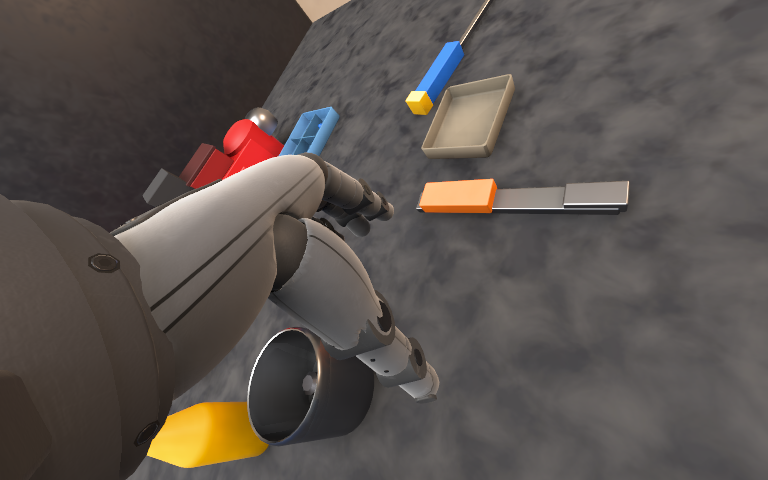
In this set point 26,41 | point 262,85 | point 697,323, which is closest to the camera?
point 697,323

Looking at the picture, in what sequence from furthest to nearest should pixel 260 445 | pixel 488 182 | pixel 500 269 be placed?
pixel 260 445 > pixel 488 182 > pixel 500 269

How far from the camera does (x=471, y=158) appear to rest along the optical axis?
38.9 centimetres

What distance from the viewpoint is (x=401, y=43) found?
63.5cm

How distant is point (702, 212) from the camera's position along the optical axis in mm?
233

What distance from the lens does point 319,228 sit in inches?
3.61

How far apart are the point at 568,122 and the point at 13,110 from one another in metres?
1.29

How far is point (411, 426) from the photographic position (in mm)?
288

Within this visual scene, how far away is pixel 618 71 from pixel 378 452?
502mm

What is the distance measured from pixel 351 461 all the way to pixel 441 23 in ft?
2.48

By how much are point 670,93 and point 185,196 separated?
1.392 ft

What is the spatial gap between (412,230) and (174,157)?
1.05 meters

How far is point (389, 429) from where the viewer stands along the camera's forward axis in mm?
299

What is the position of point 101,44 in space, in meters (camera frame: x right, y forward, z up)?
(-0.848, 0.841, 0.587)

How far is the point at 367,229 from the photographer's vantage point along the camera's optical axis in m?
0.22

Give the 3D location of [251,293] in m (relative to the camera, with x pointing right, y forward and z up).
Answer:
(-0.032, 0.067, -0.013)

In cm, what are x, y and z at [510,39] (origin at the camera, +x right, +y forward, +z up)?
(20.1, 44.5, 31.8)

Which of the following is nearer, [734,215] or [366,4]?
[734,215]

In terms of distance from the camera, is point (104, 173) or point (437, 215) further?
point (104, 173)

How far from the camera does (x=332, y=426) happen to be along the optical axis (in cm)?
28.2

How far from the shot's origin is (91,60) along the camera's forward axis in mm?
832

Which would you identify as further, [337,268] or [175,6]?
[175,6]

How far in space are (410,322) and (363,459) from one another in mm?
151
